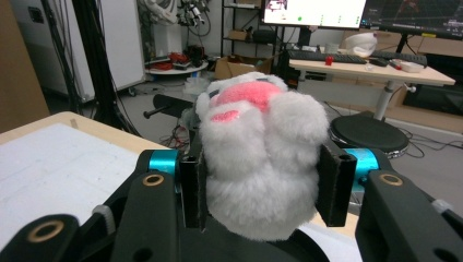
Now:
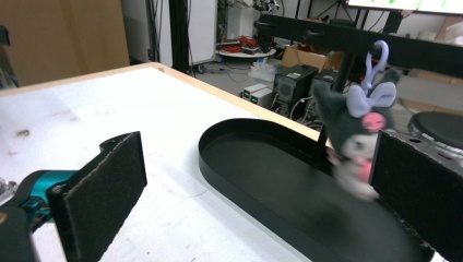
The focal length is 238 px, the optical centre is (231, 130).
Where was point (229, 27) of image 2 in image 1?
[157, 45]
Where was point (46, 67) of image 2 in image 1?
out of view
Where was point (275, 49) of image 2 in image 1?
[207, 62]
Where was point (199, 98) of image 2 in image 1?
[116, 159]
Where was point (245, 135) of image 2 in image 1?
hidden
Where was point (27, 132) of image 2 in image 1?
out of view
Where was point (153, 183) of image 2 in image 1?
out of view
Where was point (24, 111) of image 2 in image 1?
out of view
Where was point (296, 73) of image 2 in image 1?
hidden
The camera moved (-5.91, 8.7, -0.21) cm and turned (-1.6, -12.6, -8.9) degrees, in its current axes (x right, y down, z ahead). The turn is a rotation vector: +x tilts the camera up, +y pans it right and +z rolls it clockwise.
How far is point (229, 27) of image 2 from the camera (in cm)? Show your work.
Match in image 1: (157, 45)
Lens distortion: small
Corrected for the turn = (157, 45) rotated by (1.6, 12.6, 8.9) degrees = (225, 34)
Shift in y = 34 - 27 = 7 px, too small to triangulate
Estimated depth ≈ 299.6 cm
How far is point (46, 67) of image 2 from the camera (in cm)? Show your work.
Match in image 1: out of view, so can't triangulate
Estimated depth ≈ 158.6 cm
